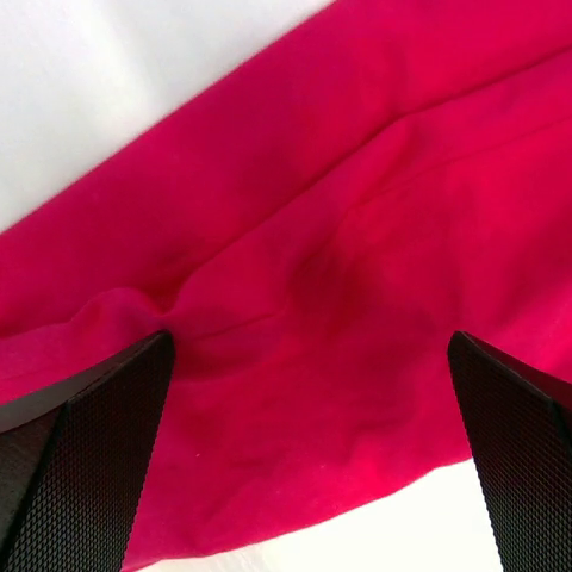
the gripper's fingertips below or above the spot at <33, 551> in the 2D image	above
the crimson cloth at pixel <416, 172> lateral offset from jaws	3.6 cm right
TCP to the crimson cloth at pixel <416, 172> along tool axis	5.0 cm
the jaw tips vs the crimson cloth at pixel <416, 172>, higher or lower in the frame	lower
